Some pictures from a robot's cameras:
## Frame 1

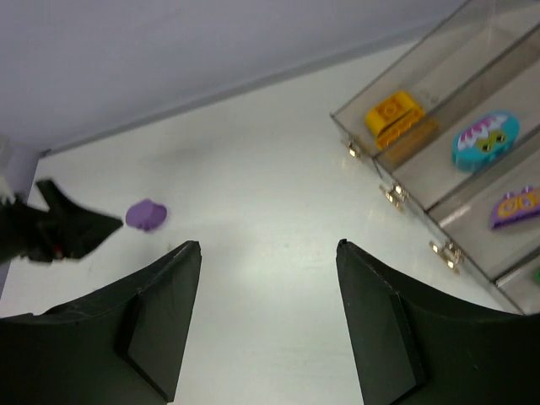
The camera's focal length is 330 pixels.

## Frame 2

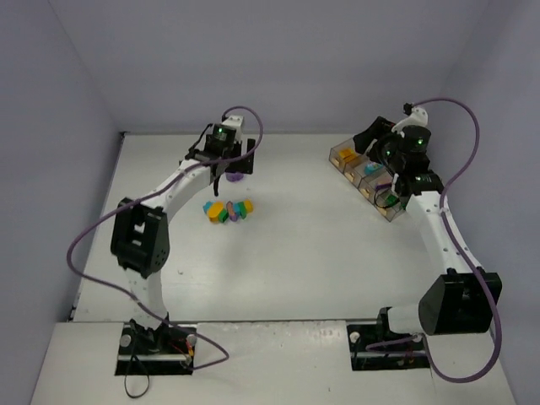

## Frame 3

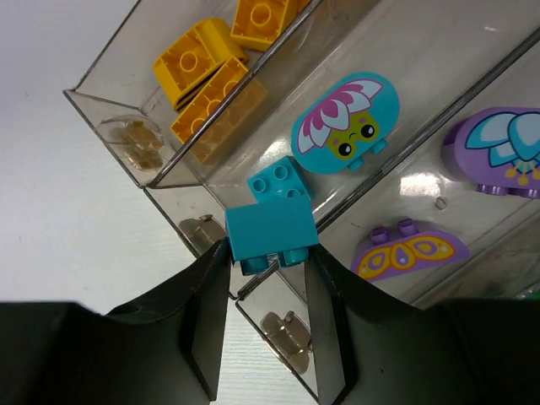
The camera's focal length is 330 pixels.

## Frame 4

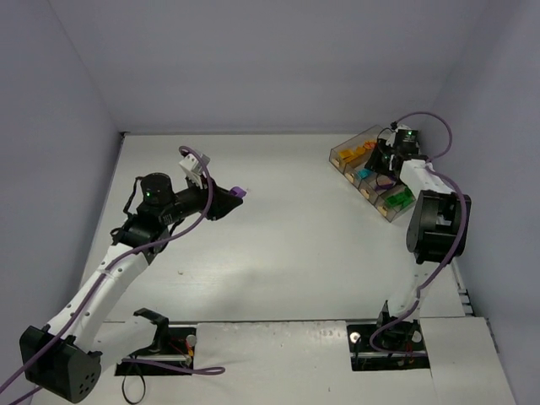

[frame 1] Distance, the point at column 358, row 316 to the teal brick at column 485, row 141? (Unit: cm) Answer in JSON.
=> {"value_cm": 30.7}
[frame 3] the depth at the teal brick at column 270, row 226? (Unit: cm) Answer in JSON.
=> {"value_cm": 12.4}
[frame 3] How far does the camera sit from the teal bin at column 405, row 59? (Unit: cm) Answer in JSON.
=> {"value_cm": 19.8}
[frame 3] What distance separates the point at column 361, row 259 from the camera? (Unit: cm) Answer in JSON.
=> {"value_cm": 18.4}
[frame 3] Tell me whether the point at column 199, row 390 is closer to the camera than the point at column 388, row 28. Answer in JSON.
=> {"value": true}
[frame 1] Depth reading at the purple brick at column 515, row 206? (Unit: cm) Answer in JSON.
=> {"value_cm": 30.3}
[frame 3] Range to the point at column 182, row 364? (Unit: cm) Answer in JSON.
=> {"value_cm": 6.8}
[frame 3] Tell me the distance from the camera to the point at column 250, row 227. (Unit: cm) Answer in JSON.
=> {"value_cm": 12.4}
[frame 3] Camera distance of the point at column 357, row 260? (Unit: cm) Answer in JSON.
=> {"value_cm": 18.5}
